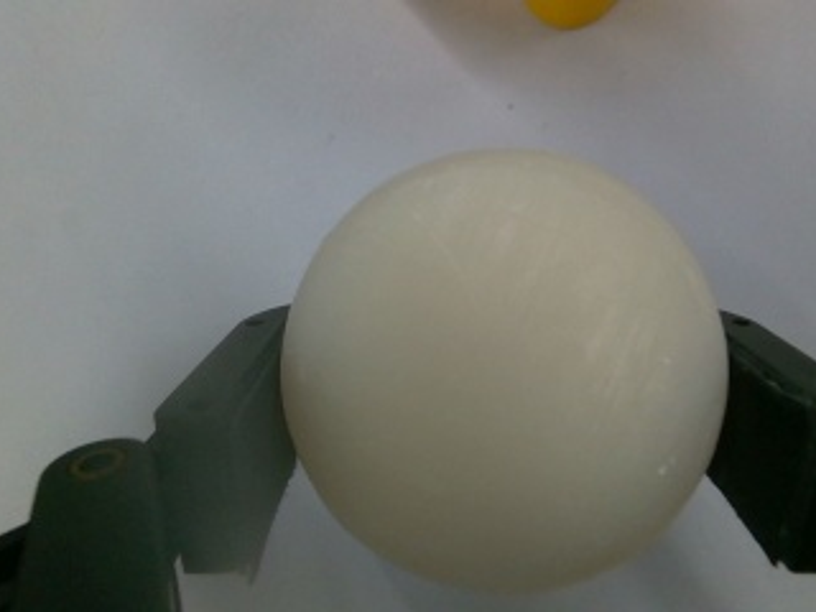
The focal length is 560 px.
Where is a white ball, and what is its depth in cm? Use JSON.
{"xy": [506, 350], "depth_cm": 6.3}
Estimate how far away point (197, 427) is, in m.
0.06
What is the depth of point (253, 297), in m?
0.16
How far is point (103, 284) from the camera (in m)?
0.16
